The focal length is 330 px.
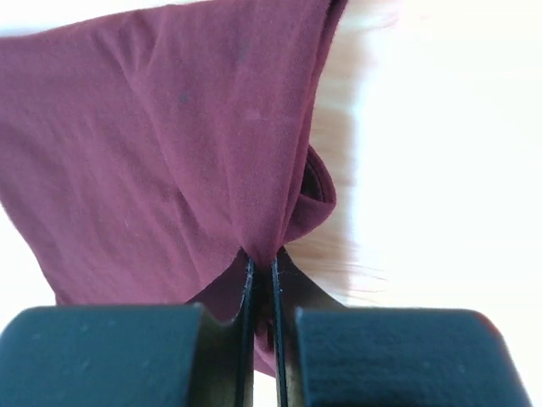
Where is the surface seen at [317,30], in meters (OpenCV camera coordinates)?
(0.022, -0.075, 0.143)

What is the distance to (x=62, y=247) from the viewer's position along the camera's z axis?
0.884ft

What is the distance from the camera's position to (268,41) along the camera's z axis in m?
0.156

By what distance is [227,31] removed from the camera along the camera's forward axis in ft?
0.547

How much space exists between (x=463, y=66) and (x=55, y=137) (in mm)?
265

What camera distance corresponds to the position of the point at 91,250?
261 millimetres

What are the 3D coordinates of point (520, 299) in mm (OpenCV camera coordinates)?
(161, 62, 206)

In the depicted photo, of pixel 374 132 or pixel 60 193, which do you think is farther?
pixel 60 193

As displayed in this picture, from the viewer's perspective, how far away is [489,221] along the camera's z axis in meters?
0.191

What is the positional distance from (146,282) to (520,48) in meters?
0.275

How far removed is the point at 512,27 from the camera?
0.507 ft

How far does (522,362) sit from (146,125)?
29.9cm

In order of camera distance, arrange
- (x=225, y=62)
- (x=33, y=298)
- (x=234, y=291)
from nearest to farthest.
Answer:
(x=234, y=291)
(x=225, y=62)
(x=33, y=298)

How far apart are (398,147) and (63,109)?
22.1 centimetres

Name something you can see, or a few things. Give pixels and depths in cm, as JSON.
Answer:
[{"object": "shirt", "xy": [152, 144], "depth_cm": 21.3}]

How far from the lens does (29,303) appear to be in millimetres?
307

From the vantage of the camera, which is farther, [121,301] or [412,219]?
[121,301]

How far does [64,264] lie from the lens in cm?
27.5
